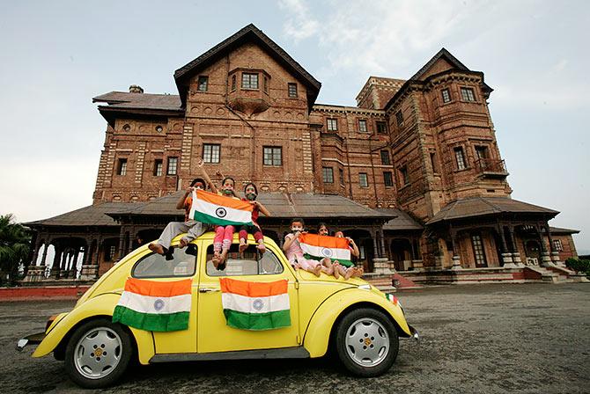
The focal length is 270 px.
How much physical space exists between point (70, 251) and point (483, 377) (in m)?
29.1

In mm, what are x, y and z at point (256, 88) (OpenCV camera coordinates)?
(-2808, -7972, 19750)

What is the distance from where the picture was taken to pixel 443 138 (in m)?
22.8

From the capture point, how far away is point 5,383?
3.07 m

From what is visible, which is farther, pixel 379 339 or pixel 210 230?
pixel 210 230

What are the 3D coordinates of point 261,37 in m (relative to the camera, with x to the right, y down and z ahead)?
(-2.54, -11.97, 20.17)

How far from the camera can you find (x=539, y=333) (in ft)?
15.2

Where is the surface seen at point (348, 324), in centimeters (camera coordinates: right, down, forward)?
(61, 147, 309)

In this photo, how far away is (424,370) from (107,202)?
2357 cm

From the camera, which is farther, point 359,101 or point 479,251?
point 359,101

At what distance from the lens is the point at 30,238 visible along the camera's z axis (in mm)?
21844

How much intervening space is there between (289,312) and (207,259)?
46.6 inches

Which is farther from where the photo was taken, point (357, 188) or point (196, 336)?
point (357, 188)

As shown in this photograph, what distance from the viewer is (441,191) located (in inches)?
868

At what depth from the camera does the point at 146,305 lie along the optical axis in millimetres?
3035

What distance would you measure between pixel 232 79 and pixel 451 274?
21.0 m

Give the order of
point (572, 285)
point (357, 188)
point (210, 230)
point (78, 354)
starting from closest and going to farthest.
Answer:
point (78, 354), point (210, 230), point (572, 285), point (357, 188)

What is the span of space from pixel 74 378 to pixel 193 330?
4.12 ft

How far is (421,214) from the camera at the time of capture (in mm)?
22703

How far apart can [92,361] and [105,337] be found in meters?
0.26

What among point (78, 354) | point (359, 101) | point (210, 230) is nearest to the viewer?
point (78, 354)

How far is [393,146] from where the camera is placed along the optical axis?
27531mm

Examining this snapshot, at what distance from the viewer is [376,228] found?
16766 millimetres
